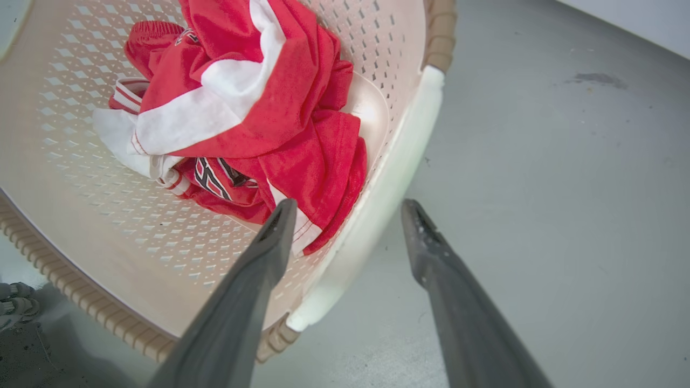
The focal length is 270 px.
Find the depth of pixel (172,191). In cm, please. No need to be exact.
Its depth is about 26 centimetres.

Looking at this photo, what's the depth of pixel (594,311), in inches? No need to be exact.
The camera is 9 inches from pixel (594,311).

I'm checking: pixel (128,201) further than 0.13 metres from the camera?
yes

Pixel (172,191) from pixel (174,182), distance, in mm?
roughly 11 millimetres

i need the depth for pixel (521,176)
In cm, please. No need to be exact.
Roughly 24 centimetres from the viewpoint.

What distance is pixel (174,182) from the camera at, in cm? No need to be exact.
About 25 centimetres.

